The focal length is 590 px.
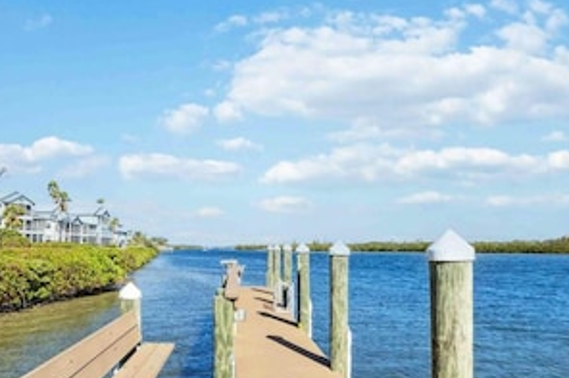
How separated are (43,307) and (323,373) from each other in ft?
47.4

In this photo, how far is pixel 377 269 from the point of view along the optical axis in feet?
243

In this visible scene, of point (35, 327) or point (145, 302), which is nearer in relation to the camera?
point (35, 327)

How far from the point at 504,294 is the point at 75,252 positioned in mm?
24110

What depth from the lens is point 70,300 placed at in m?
22.7

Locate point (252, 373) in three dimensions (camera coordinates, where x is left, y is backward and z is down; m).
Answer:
(0.50, -8.56, 2.78)

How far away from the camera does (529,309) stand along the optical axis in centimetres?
2625

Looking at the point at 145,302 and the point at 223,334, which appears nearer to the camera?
the point at 223,334

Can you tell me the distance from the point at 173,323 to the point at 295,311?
3862 mm

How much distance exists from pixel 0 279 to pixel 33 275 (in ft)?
7.58

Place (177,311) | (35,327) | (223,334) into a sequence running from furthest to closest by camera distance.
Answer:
(177,311)
(35,327)
(223,334)

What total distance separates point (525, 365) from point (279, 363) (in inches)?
268

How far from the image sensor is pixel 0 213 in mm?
65298

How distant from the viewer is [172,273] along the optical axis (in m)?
49.3

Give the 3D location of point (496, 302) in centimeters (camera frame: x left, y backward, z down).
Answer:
(-1014, -2987, 568)

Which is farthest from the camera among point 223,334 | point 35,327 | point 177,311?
point 177,311

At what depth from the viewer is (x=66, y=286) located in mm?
22194

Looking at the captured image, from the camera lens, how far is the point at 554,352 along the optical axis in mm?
15594

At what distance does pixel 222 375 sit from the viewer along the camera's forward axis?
7.37 metres

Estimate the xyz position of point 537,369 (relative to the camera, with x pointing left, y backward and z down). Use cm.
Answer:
(-533, -1313, 394)

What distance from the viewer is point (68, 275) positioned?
73.8 feet

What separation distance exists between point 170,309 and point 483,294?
20646 millimetres
